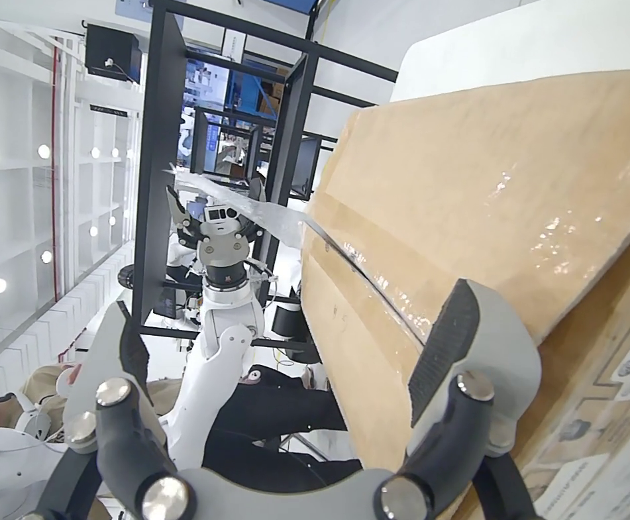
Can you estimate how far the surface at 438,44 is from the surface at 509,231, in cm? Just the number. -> 50.5
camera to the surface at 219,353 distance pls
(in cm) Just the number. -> 49.2
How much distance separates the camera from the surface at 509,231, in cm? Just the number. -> 11.5
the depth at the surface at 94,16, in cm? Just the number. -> 260.3
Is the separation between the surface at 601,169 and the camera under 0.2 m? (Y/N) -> Y
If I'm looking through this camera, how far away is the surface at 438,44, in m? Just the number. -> 0.488
